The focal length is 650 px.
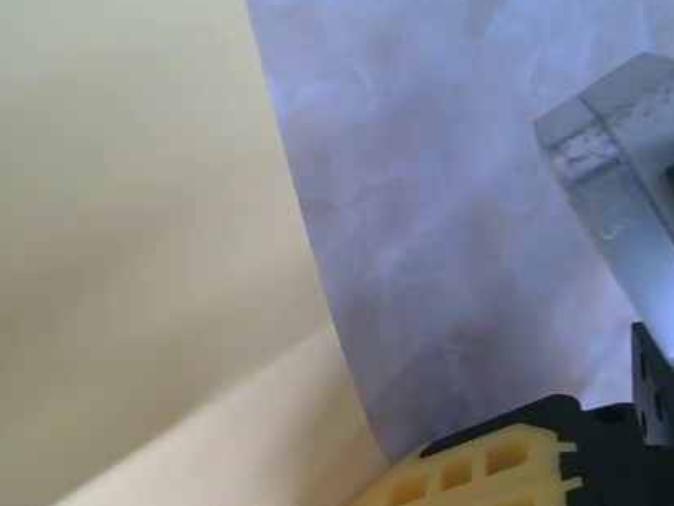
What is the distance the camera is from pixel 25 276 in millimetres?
104

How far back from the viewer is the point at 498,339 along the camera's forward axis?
0.182 m

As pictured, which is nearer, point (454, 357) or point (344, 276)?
point (344, 276)

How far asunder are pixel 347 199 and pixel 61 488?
81mm

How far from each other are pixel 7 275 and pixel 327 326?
0.219 feet

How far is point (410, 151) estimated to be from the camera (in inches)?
6.12

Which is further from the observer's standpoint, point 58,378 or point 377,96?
point 377,96

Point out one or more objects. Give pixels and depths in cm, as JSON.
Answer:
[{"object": "sheet", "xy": [30, 242], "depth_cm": 10.4}]

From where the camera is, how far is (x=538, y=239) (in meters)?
0.190

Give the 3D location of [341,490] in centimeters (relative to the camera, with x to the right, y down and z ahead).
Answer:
(0.1, 5.6, 14.9)

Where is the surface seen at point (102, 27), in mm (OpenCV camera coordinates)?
(-39, -37, 110)

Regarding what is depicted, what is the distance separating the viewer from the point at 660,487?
0.344 feet

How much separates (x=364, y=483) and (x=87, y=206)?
0.301 feet

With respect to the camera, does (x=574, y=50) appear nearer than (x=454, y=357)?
No

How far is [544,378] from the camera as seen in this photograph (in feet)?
0.650

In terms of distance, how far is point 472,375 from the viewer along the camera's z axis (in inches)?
6.93

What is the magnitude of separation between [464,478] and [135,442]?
0.069 m

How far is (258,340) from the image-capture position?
0.435ft
